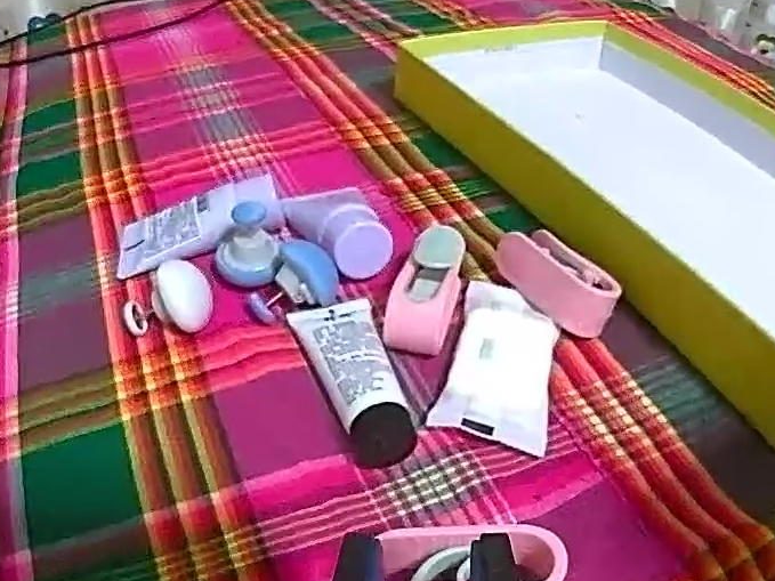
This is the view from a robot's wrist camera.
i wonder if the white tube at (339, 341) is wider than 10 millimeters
Yes
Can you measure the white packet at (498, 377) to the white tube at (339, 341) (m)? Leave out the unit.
0.051
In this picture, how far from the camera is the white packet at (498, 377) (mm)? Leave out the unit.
221
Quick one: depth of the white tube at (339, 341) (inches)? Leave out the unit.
8.7
